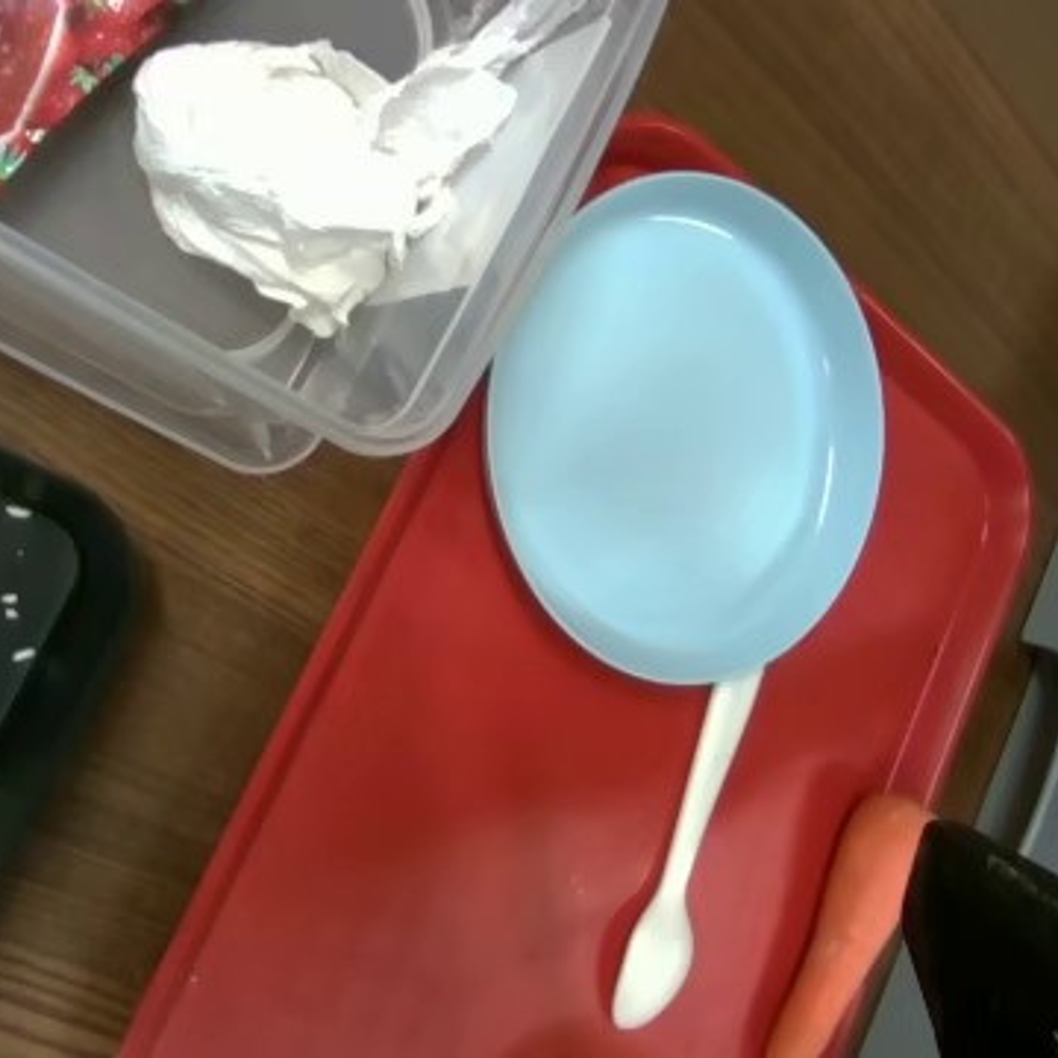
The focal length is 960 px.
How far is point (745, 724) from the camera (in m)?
0.39
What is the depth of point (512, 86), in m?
0.25
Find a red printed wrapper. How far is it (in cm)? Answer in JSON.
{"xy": [13, 72], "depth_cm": 24.3}
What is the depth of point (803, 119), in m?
0.39
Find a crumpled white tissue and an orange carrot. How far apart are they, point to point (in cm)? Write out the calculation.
Crumpled white tissue: at (292, 163), depth ≈ 24.0 cm
Orange carrot: at (847, 912), depth ≈ 39.7 cm
Offset in the image plane ≈ 32.6 cm
Depth offset = 39.7 − 24.0 = 15.7 cm
Distance = √(offset in the image plane² + depth offset²) = √(32.6² + 15.7²) = 36.2 cm
